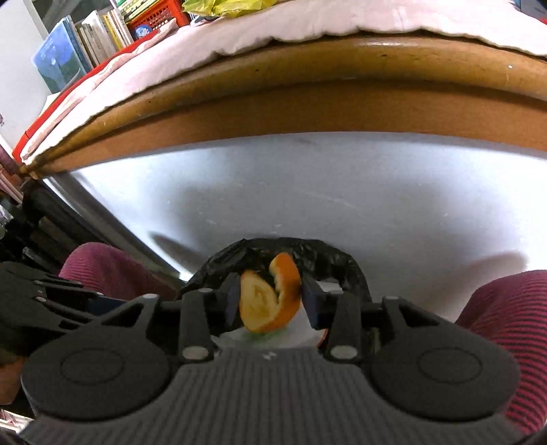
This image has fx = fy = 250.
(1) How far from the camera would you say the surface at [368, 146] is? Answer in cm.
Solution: I'd say 18.1 cm.
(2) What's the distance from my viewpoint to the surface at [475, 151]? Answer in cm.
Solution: The depth is 14.0 cm.
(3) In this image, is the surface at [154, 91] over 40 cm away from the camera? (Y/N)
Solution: N
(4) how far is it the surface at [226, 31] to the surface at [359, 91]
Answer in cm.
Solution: Approximately 12.3 cm.
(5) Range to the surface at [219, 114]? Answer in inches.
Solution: 6.4 in.
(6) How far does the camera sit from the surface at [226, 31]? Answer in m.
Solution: Roughly 0.160 m.
